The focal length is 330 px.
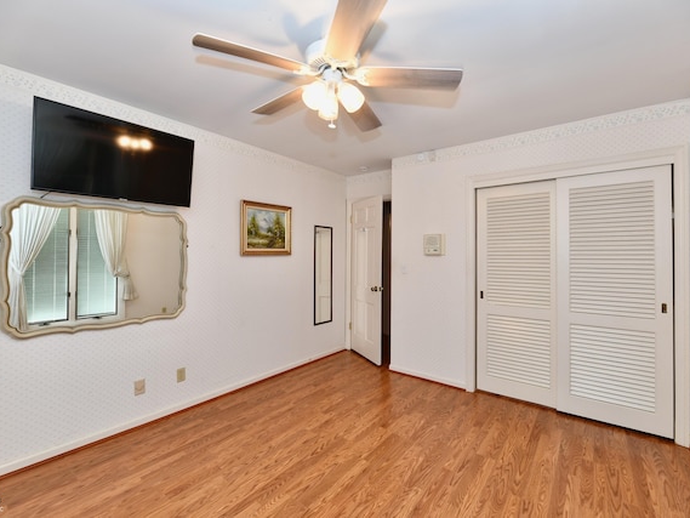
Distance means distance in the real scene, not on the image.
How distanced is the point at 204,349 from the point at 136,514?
1406 mm

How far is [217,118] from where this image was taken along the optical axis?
2731 mm

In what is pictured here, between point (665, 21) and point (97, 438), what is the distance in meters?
4.17

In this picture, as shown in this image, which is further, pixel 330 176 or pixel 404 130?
pixel 330 176

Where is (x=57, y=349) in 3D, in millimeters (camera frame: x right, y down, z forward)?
(-1902, 603, 2236)

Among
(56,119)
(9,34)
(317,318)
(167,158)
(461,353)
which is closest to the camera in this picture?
(9,34)

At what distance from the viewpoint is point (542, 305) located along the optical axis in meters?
2.86

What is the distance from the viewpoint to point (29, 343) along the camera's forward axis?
214 cm

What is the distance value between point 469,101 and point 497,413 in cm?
252

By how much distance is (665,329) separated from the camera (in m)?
2.33

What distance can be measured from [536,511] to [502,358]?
4.94 ft

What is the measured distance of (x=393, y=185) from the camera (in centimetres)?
374

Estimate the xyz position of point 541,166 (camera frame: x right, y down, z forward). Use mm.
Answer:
(1714, -802, 2813)

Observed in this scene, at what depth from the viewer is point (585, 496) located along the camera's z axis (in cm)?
180

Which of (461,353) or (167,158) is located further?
(461,353)

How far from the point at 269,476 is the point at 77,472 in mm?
1203

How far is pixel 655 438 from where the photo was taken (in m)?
2.34

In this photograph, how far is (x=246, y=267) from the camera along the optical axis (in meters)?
3.40

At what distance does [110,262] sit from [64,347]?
63 cm

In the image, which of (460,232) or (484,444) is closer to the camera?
(484,444)

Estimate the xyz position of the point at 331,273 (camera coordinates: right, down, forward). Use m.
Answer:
(-0.17, 0.20, 4.42)

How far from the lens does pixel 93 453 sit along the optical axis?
7.50 feet

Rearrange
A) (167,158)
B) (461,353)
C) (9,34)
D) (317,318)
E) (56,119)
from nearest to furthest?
(9,34), (56,119), (167,158), (461,353), (317,318)
